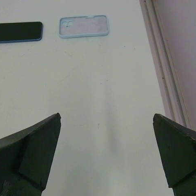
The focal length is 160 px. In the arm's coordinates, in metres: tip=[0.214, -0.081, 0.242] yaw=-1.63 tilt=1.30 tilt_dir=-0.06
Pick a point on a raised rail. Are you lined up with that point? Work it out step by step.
Raised rail: at (163, 66)
Going straight down, the gripper lands at: (107, 146)
Gap right in the image ≈ 0.158 m
Gap up in the image ≈ 0.221 m
Image right, in the arm's axes = (cos(yaw), sin(yaw)) = (cos(-1.63), sin(-1.63)) = (-0.059, -0.998)
Image up, in the arm's axes = (-sin(yaw), cos(yaw)) = (0.998, -0.059)
Move = gap right × image right + gap up × image up = 0.158 × (-0.059, -0.998) + 0.221 × (0.998, -0.059) = (0.211, -0.171) m
Goal = tip + move = (0.214, -0.081) + (0.211, -0.171) = (0.425, -0.252) m
Distance to move = √(0.211² + (-0.171)²) = 0.272 m
Lined up (within 0.02 m)? 0.272 ≥ 0.02, so no
